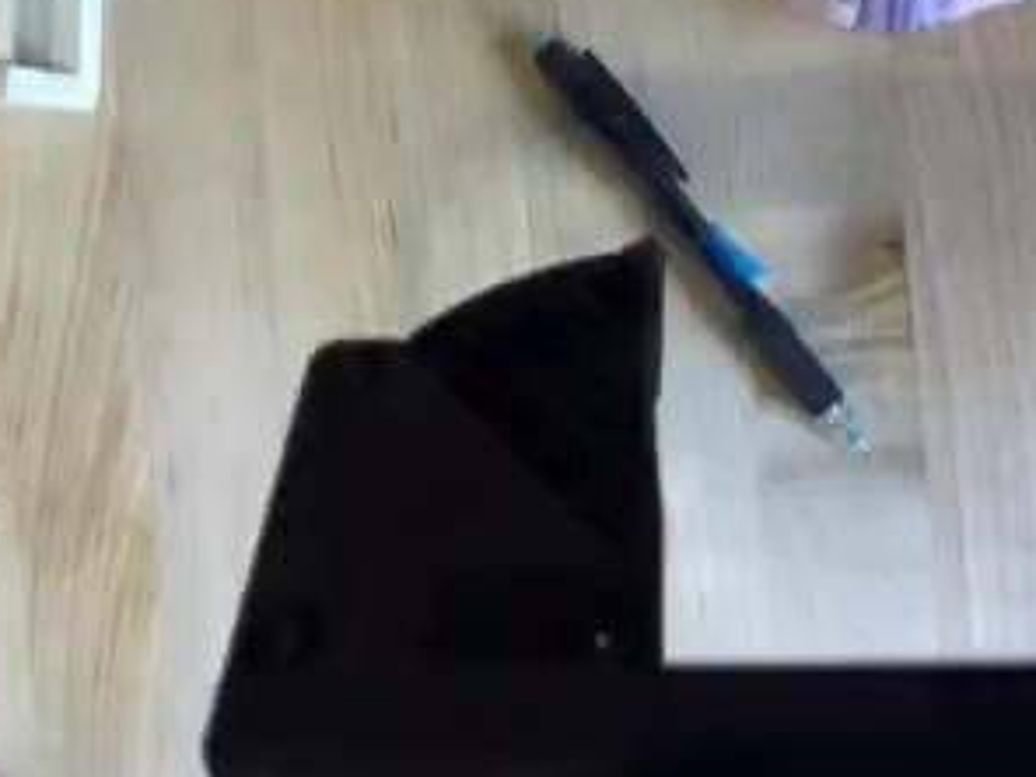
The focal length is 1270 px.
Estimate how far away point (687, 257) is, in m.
0.36
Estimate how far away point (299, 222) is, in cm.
37.9
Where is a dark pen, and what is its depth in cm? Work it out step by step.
Position in the image: (575, 71)
Endpoints: (549, 37), (867, 450)
Span in pixels = √((867 − 549)² + (450 − 37)²) = 521 px
Real span ≈ 14.6 cm
Distance = focal length × real span / span in pixels = 1270 × 14.6 / 521 = 35.6 cm
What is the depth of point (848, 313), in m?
0.36
